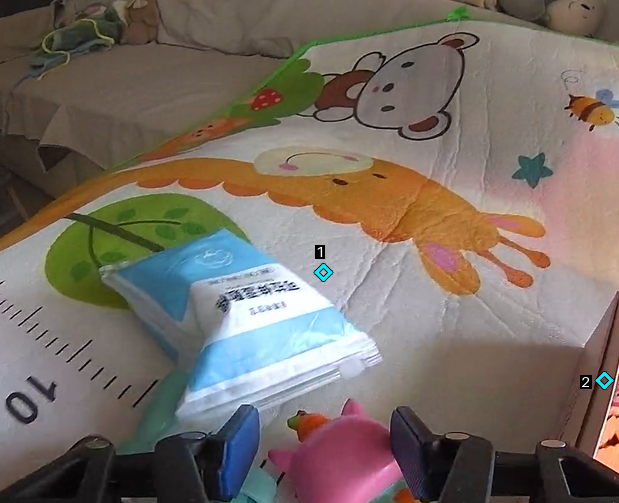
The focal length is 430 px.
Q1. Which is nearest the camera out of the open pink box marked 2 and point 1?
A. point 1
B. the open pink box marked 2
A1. B.

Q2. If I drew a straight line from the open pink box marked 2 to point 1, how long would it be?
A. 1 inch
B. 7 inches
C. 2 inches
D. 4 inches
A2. B.

